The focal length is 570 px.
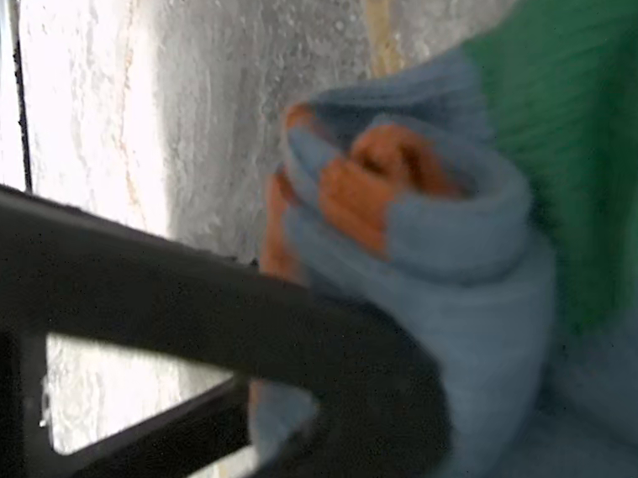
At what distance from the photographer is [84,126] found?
0.182m

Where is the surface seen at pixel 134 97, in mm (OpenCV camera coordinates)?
(-53, -39, 159)

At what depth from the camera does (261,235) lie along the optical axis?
12.7 cm

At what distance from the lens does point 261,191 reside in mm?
125

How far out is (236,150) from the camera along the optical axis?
13.0cm

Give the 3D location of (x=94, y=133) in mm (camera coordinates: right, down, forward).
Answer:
(-72, -32, 177)

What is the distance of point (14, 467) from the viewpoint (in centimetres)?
9.1

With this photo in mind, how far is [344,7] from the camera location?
0.347ft

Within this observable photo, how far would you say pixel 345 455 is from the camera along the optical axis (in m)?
0.070

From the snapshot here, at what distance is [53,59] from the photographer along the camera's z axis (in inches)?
7.72

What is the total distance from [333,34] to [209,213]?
53mm

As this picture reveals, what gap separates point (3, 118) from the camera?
22.6cm

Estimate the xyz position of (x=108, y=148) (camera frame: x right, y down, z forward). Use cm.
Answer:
(-6.5, -2.7, 17.1)
